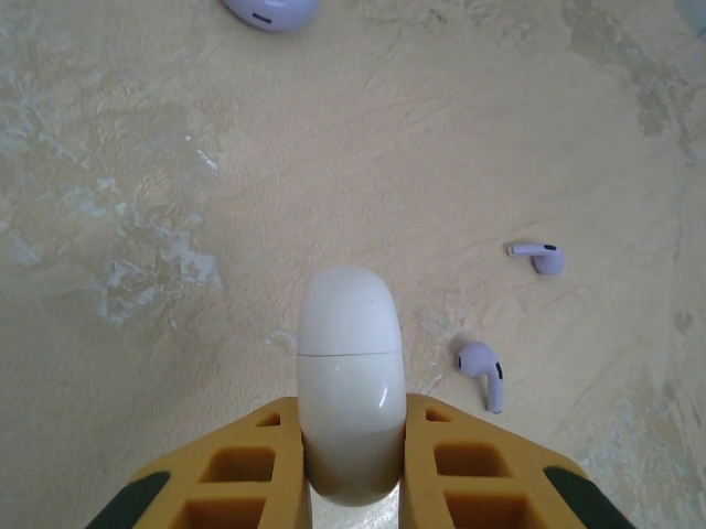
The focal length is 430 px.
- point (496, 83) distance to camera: 271 mm
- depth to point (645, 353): 257 mm
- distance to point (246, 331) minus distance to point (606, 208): -124 mm
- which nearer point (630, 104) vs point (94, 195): Point (94, 195)
